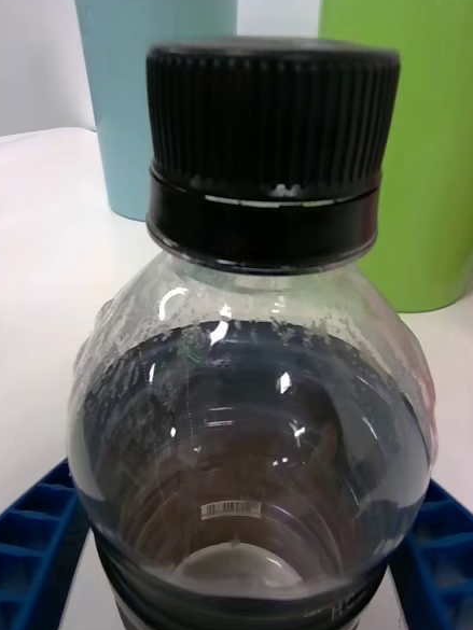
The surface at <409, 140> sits 10.5 inches from the camera.
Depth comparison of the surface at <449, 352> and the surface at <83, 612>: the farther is the surface at <449, 352>.
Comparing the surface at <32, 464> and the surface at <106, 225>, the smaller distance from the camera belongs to the surface at <32, 464>.
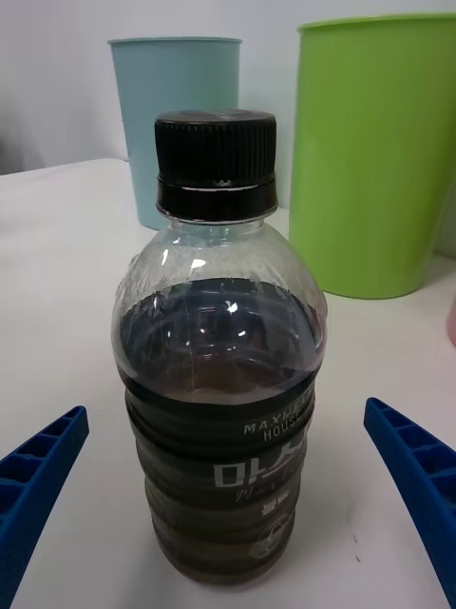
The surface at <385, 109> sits 10.9 inches from the camera.
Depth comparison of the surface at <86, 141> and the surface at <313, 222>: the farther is the surface at <86, 141>.
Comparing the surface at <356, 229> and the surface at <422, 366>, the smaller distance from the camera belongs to the surface at <422, 366>.
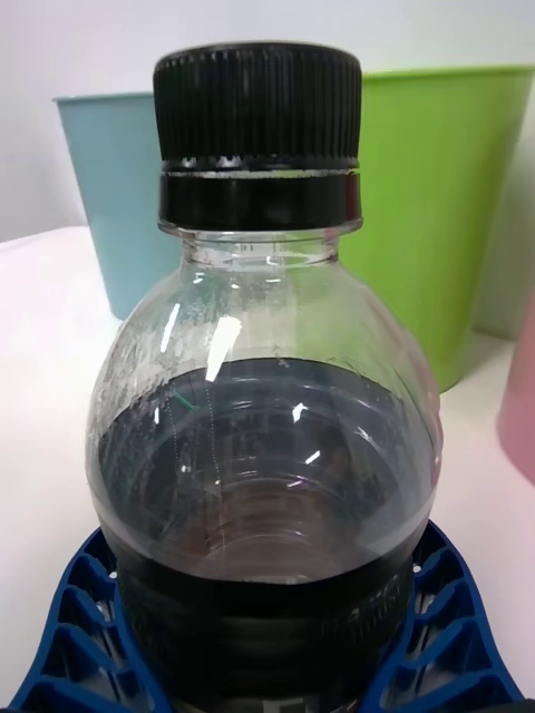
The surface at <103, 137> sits 15.2 inches from the camera.
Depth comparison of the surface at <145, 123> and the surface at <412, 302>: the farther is the surface at <145, 123>.
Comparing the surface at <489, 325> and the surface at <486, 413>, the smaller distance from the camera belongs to the surface at <486, 413>.
